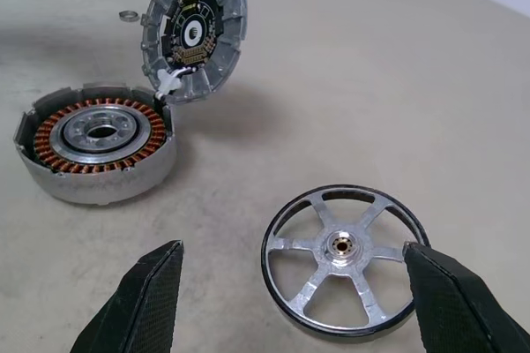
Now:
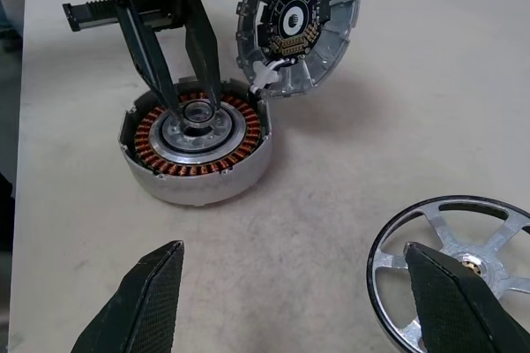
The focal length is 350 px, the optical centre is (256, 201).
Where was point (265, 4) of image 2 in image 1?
[167, 18]
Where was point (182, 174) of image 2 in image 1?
[83, 172]
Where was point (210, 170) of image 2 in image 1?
[112, 169]
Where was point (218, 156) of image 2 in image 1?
[121, 156]
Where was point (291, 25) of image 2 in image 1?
[191, 37]
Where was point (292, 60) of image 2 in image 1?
[193, 68]
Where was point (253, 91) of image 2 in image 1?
[158, 97]
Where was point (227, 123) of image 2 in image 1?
[132, 125]
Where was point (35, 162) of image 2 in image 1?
out of view
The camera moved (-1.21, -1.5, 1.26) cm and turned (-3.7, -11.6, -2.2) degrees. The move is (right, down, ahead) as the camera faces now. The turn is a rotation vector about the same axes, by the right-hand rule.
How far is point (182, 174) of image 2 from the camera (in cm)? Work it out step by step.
Same point in image 1: (83, 172)
Lens distortion: small
Corrected for the turn = (83, 172) rotated by (3.7, 11.6, 2.2) degrees = (165, 147)
Parallax in y = 147 − 174 = -27 px
Pixels from centre = 147 − 201 = -54 px
Depth = (focal length × move down − pixels from centre × move ahead) / parallax = (350 × (-1.5) − (-54) × 1.26) / (-27) = (-525 − (-68.04)) / (-27) = -456.96 / (-27) = 16.9 cm
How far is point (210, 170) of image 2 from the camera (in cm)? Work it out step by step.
Same point in image 1: (112, 169)
Lens distortion: small
Corrected for the turn = (112, 169) rotated by (3.7, 11.6, 2.2) degrees = (190, 145)
Parallax in y = 145 − 170 = -25 px
Pixels from centre = 145 − 201 = -56 px
Depth = (focal length × move down − pixels from centre × move ahead) / parallax = (350 × (-1.5) − (-56) × 1.26) / (-25) = (-525 − (-70.56)) / (-25) = -454.44 / (-25) = 18.2 cm
